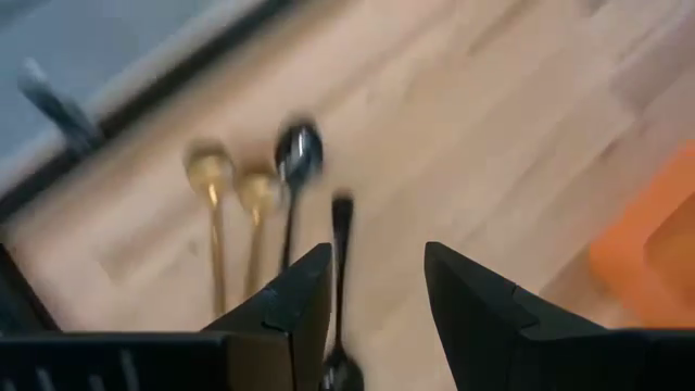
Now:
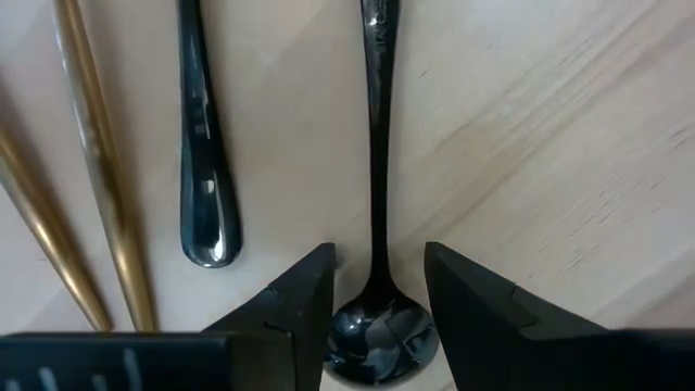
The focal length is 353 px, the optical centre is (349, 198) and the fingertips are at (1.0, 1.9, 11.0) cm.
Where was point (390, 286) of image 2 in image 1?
[343, 356]
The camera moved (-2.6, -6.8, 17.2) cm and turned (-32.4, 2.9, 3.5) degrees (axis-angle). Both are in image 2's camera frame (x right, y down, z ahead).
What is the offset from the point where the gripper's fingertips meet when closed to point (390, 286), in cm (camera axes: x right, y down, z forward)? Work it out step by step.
Same point in image 1: (343, 356)
Lens distortion: small
With the camera's turn undone = (343, 356) rotated by (32.4, -2.9, -3.5) degrees = (329, 147)
Parallax in y = 147 - 286 = -139 px
Pixels from centre = 147 - 198 = -51 px
Depth = (focal length × move down - pixels from centre × move ahead) / parallax = (353 × (-6.8) - (-51) × 17.2) / (-139) = (-2400.4 - (-877.2)) / (-139) = -1523.2 / (-139) = 11.0 cm
Right of the camera = (x - centre x) × depth / focal length = (390 - 349) × 11.0 / 353 = 1.3 cm
Down from the camera = (y - centre y) × depth / focal length = (286 - 198) × 11.0 / 353 = 2.7 cm
From the fingertips = (right, down, depth) - fingertips = (1.3, 2.7, 11.0) - (1.0, 1.9, 11.0) = (0.3, 0.8, 0.0) cm
If I closed now, would that point be between the fingertips? yes
